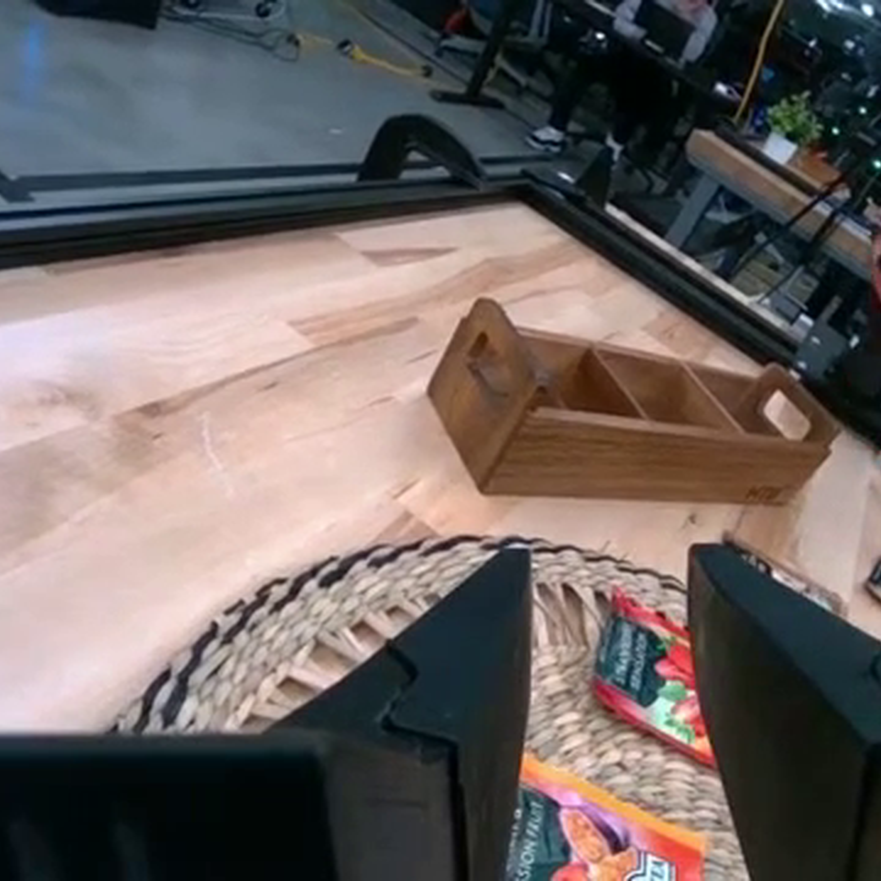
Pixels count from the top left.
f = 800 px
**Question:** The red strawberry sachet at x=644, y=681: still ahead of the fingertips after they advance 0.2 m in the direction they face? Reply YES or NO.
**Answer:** NO

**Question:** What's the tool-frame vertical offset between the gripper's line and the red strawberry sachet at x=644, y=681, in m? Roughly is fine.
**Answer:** 0.13 m down

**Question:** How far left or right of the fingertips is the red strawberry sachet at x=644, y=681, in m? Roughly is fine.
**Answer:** 0.03 m right

